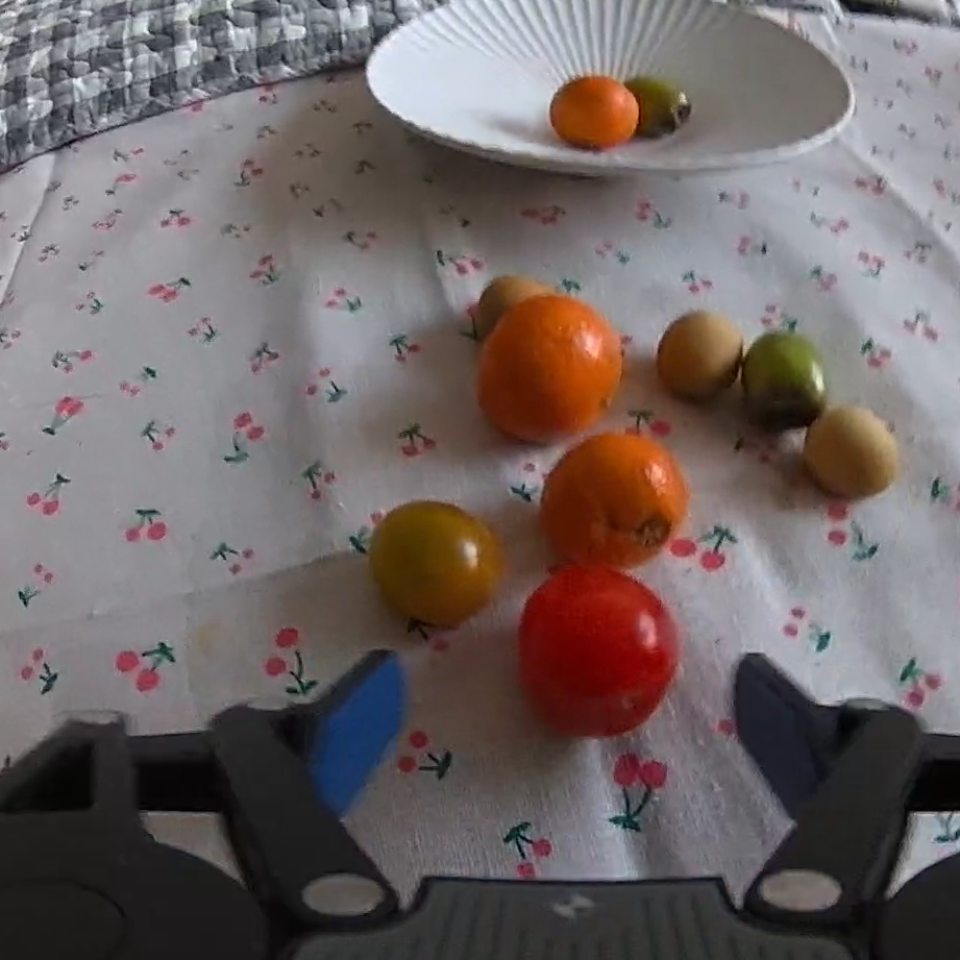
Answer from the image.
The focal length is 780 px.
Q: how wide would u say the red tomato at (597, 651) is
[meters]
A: Just about 0.032 meters.
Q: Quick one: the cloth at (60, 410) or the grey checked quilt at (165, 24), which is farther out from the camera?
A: That would be the grey checked quilt.
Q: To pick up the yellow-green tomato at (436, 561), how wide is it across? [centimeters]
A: About 3.1 centimeters, judging by the image.
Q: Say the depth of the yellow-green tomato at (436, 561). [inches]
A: I'd say 7.0 inches.
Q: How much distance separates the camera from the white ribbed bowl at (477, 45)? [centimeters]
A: The white ribbed bowl at (477, 45) sits about 34.6 centimeters away.
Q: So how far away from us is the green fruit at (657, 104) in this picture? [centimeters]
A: Maybe 31.4 centimeters.
